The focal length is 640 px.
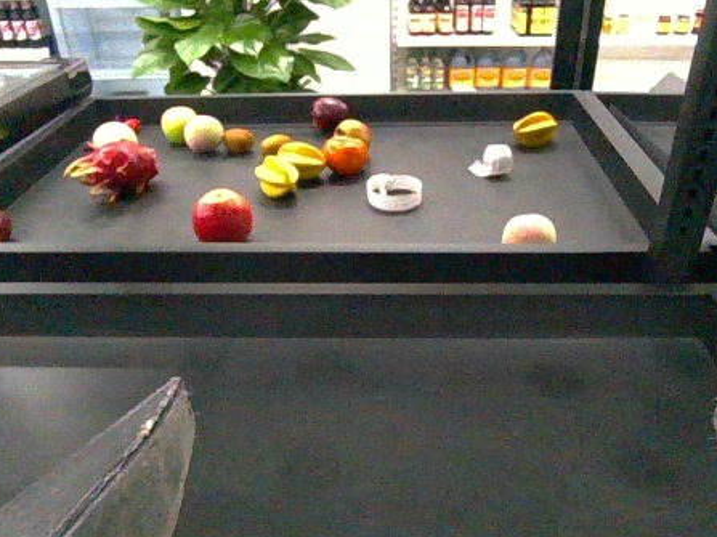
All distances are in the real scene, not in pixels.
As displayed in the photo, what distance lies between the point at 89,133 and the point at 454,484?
1.167 m

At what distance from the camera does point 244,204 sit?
1001 millimetres

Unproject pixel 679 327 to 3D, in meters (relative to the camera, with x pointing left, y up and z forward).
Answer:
(-0.401, -0.074, 0.780)

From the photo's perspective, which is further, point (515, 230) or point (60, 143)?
point (60, 143)

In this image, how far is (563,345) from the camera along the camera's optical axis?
780 millimetres

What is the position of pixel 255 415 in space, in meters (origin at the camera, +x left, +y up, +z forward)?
(0.112, -0.161, 0.709)

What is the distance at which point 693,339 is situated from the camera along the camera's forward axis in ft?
2.538

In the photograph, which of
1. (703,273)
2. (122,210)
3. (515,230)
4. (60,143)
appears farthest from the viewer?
(60,143)

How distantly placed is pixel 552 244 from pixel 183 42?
1.636 meters

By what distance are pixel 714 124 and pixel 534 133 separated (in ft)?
2.048

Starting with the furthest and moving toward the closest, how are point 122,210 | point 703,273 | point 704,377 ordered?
point 122,210 > point 703,273 > point 704,377

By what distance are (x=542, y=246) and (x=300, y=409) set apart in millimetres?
384

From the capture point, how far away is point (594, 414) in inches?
26.91

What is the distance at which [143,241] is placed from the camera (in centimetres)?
103.3

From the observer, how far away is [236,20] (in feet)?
6.933

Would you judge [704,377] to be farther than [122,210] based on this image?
No

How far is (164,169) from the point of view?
1.274m

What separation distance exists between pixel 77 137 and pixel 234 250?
2.412 ft

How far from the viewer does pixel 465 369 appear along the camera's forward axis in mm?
755

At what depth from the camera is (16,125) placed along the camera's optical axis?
48.32 inches

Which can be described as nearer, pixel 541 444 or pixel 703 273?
pixel 541 444

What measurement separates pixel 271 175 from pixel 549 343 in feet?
1.926

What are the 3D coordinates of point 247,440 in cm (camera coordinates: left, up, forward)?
(11.5, -17.9, 67.8)
